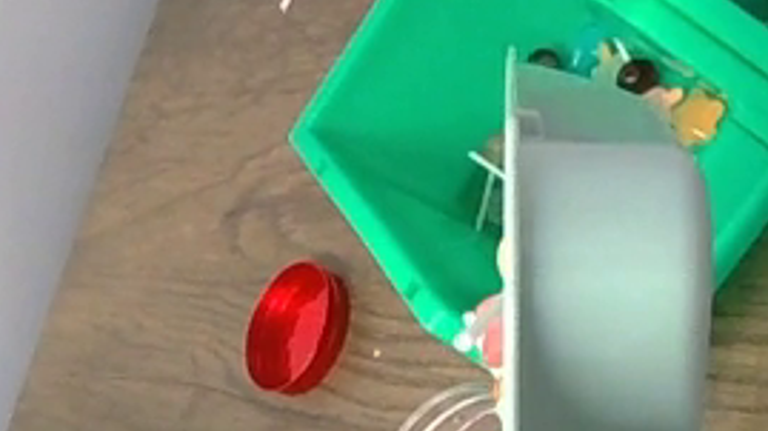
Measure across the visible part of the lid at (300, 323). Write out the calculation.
True size ≈ 6.4 cm
Edges: (268, 388), (328, 268)
Size in pixels = √((328 − 268)² + (388 − 268)²) = 134 px
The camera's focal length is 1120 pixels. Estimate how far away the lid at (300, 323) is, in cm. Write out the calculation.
Depth = focal length × true size / size in pixels = 1120 × 6.4 / 134 = 53.5 cm
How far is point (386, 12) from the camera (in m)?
0.432
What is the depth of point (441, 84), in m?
0.455
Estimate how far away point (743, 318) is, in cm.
36.3
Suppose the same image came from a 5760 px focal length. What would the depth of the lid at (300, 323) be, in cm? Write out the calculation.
Depth = focal length × true size / size in pixels = 5760 × 6.4 / 134 = 275.1 cm
